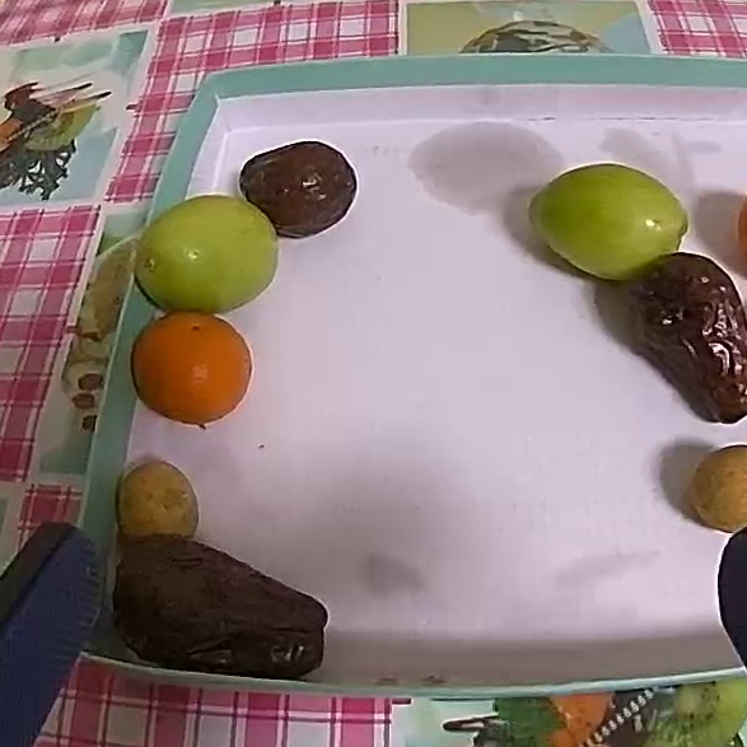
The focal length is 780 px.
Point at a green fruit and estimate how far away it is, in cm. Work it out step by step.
Location: (601, 215)
Opposite edges: (553, 250), (664, 186)
Apparent size = √((664 − 553)² + (250 − 186)²) = 128 px
Actual size ≈ 4.3 cm
Distance = focal length × actual size / apparent size = 780 × 4.3 / 128 = 26.2 cm
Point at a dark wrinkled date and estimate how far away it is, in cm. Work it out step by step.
Location: (686, 302)
Opposite edges: (674, 253), (717, 421)
Apparent size = √((717 − 674)² + (421 − 253)²) = 173 px
Actual size ≈ 5.4 cm
Distance = focal length × actual size / apparent size = 780 × 5.4 / 173 = 24.3 cm
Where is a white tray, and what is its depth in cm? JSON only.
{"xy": [453, 451], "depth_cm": 23.5}
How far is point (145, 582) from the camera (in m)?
0.181
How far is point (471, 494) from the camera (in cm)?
22.7
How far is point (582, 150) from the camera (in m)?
0.307
